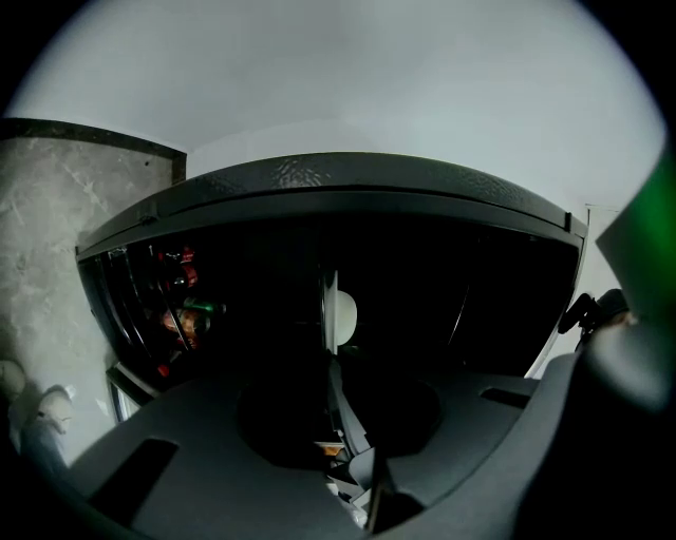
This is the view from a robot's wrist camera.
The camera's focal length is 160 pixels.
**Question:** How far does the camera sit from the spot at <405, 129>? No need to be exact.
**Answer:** about 14 in

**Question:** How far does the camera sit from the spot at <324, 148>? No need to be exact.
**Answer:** about 15 in

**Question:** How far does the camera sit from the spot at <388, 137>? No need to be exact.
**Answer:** about 15 in

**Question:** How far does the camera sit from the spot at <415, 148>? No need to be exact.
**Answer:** about 15 in

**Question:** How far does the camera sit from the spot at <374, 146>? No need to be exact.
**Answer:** about 15 in

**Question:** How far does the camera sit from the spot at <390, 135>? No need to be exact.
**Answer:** about 15 in

